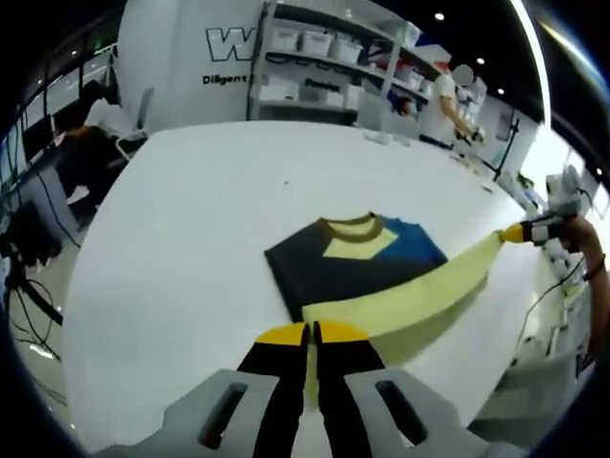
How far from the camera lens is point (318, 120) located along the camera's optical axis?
2.509 meters

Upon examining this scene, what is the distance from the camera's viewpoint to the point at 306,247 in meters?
0.319

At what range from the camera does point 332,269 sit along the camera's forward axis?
29.3cm

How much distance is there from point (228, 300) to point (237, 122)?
84.9 cm

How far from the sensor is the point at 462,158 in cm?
130.5

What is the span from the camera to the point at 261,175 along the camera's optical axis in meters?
0.473

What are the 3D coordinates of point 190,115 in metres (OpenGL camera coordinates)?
(-1.370, 1.331, -1.868)

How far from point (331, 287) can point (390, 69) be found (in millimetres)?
2625

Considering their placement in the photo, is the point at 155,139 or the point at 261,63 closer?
the point at 155,139

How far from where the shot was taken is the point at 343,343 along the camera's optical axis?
8.1 cm

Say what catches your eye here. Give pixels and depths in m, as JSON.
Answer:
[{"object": "garment", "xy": [359, 263], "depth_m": 0.313}]

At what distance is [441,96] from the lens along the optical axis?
3.869ft

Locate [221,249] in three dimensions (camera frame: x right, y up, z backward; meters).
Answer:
(-0.128, -0.032, -0.295)

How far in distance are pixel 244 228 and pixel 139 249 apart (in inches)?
7.65

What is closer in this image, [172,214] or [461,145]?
[172,214]

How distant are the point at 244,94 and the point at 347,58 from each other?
1266 millimetres

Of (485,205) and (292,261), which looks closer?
(292,261)

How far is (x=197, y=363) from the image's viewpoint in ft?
0.552
